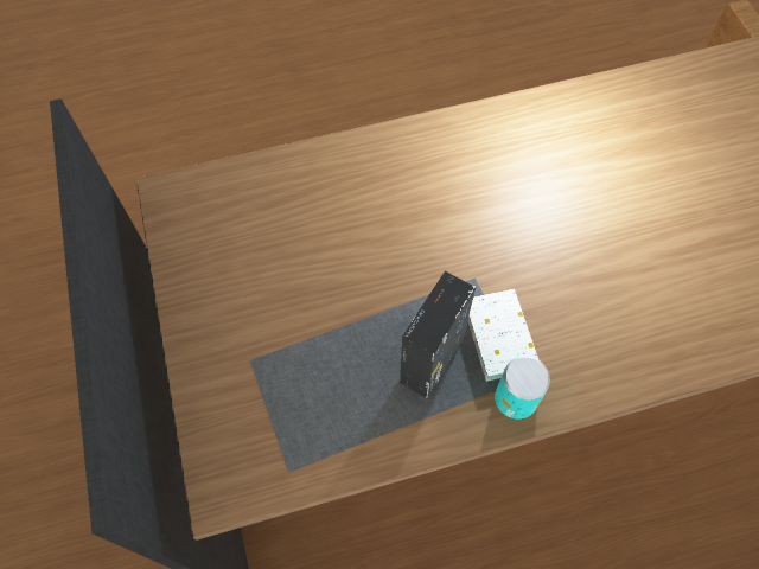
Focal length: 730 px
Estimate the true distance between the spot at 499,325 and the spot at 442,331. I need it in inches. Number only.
9
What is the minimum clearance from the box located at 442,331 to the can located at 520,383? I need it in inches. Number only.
4
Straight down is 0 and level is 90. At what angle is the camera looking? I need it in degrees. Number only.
28
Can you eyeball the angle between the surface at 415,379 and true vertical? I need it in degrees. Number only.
0
